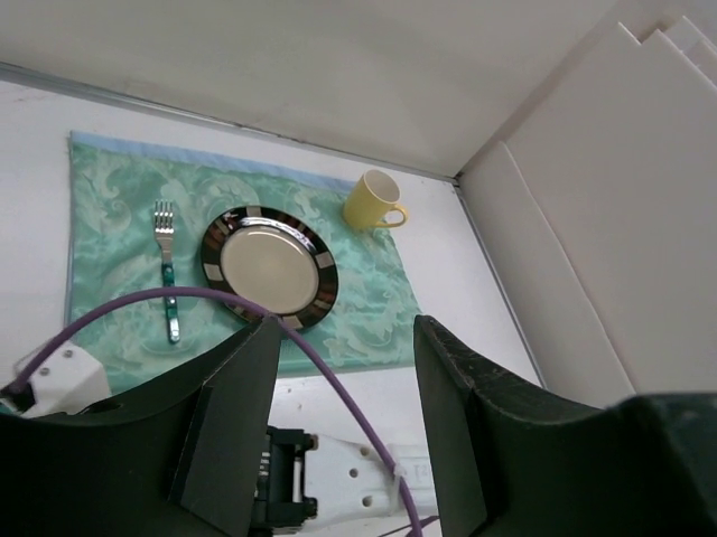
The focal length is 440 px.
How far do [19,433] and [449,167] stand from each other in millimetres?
1181

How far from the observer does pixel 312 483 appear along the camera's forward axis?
0.314 meters

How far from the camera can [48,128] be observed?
24.05 inches

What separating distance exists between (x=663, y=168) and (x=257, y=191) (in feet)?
2.419

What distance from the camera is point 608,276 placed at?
873 millimetres

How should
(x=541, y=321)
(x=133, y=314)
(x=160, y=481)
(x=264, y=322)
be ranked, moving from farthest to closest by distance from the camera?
(x=541, y=321), (x=133, y=314), (x=264, y=322), (x=160, y=481)

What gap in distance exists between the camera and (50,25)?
1.985ft

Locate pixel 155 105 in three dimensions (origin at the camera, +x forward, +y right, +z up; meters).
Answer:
(0.739, -0.351, 0.288)

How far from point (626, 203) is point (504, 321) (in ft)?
1.106

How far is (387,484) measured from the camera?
328 mm

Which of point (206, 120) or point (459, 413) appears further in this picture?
point (206, 120)

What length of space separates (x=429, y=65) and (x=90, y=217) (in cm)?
65.3

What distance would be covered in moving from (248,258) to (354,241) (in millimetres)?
220

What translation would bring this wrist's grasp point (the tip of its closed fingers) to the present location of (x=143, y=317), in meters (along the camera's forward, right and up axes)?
(0.398, -0.268, -0.037)

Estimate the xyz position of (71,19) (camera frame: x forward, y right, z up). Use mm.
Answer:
(606, -406, 357)

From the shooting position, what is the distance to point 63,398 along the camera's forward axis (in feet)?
1.034

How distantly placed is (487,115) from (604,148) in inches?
10.52

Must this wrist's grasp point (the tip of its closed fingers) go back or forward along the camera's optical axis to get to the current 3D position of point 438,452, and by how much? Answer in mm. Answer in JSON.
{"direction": "back", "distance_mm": 42}

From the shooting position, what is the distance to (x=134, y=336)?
53.1 cm

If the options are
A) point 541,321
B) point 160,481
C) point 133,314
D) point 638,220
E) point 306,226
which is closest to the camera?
point 160,481

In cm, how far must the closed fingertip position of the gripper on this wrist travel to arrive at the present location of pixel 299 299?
53.8

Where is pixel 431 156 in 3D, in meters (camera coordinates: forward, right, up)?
(1.091, 0.175, 0.296)

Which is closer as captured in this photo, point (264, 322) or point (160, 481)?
point (160, 481)

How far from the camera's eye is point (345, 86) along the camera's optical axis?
83.4 cm

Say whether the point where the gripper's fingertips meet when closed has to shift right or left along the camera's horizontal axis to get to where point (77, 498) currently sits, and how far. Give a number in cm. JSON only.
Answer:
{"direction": "left", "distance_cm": 2.7}

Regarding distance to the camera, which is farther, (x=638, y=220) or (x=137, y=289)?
(x=638, y=220)

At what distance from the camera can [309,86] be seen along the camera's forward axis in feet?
2.665
